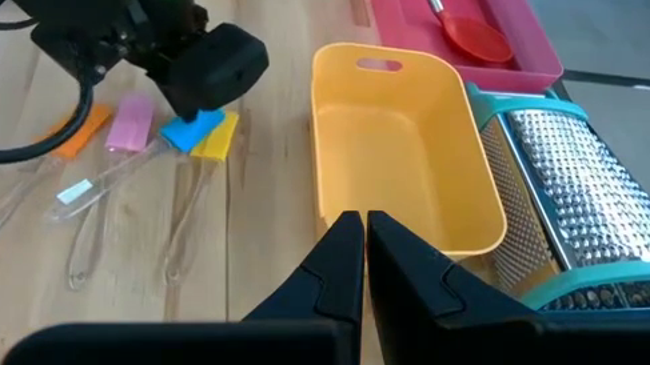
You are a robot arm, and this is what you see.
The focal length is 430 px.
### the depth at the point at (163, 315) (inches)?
12.7 inches

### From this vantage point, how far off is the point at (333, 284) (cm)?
6.9 centimetres

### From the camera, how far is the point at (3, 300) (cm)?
30.4 centimetres

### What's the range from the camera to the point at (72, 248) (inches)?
13.0 inches

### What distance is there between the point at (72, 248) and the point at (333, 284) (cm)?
32.5 centimetres

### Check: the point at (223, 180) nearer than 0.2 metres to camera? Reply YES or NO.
NO

